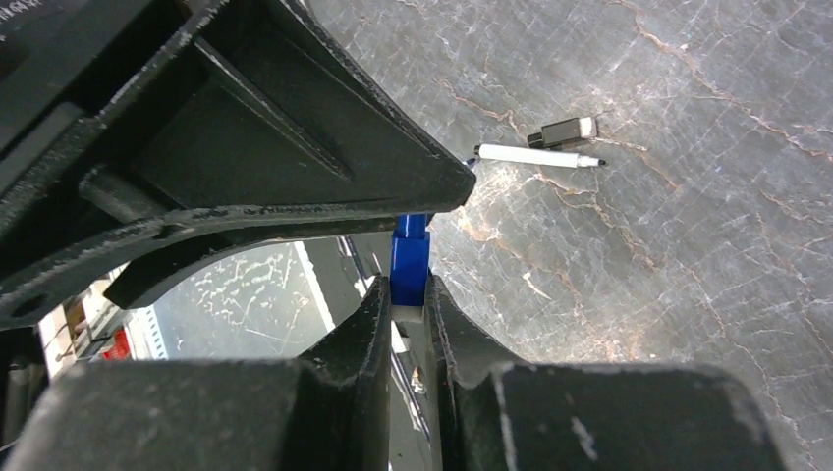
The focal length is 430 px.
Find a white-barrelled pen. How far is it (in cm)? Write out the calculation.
Pixel: (487, 151)
Opposite edges: (474, 150), (605, 164)
Apparent span = √((605 - 474)² + (164 - 150)²) = 132 px
Actual span ≈ 8.5 cm
Depth = focal length · actual span / apparent span = 430 · 8.5 / 132 = 27.7 cm
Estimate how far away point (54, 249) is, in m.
0.099
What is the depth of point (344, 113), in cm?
11.8
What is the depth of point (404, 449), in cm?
35.9
